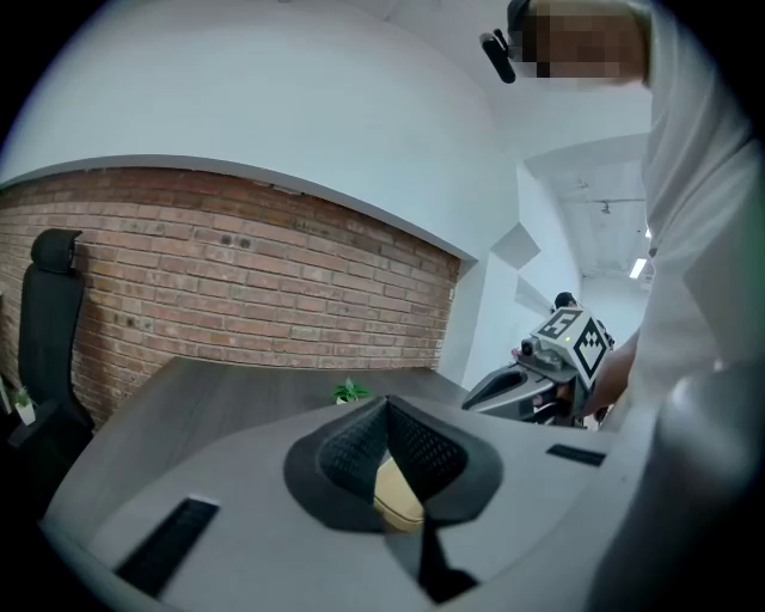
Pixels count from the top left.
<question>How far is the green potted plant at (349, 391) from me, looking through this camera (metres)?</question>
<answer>0.467 meters</answer>
